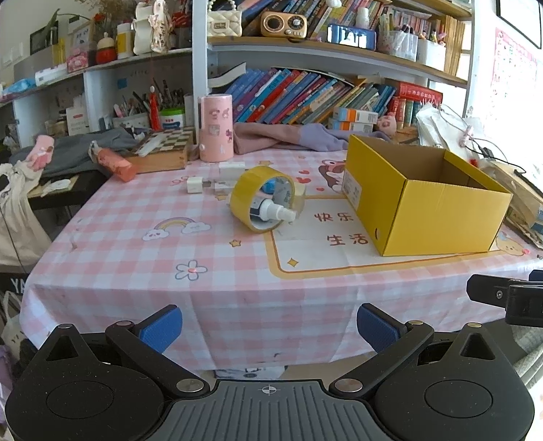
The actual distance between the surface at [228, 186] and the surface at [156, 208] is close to 13.5 centimetres.
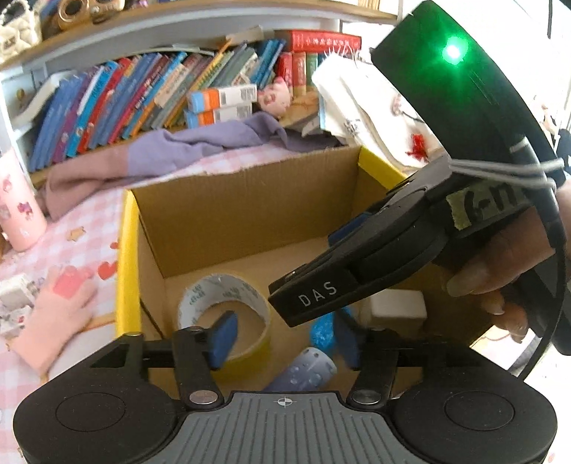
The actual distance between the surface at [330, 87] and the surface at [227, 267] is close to 36.3 centimetres.
